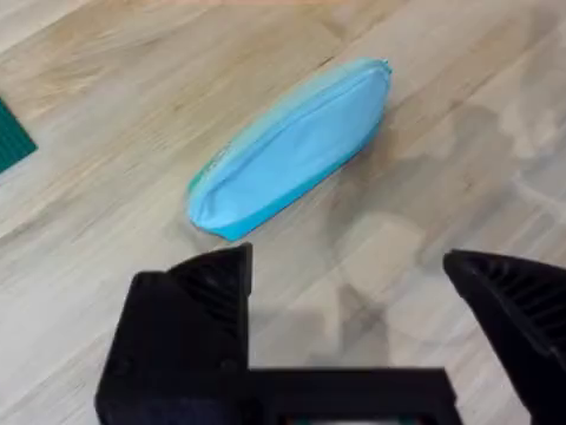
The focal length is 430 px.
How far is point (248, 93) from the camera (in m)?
0.48
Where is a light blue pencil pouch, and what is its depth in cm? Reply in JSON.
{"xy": [317, 128], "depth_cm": 38.3}
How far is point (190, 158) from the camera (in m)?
0.45
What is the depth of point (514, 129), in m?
0.49
